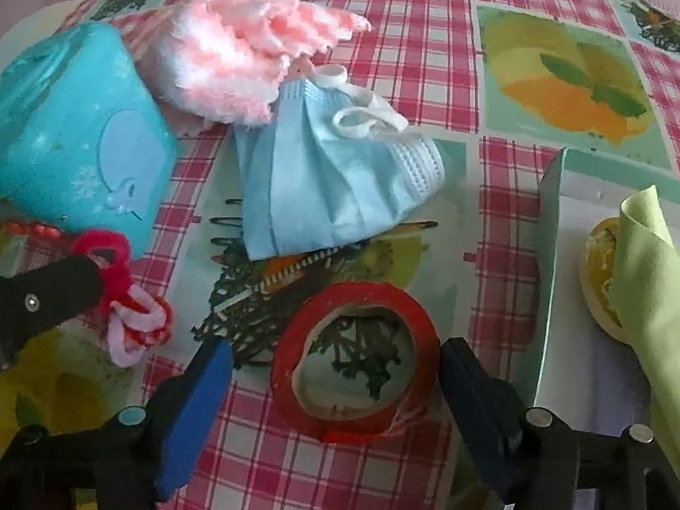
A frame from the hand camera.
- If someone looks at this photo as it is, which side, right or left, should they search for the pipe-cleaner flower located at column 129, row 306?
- Left.
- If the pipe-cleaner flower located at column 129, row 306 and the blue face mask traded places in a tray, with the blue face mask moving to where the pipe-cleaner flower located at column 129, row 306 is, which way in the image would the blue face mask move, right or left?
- Left.
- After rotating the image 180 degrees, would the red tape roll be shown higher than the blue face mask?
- Yes.
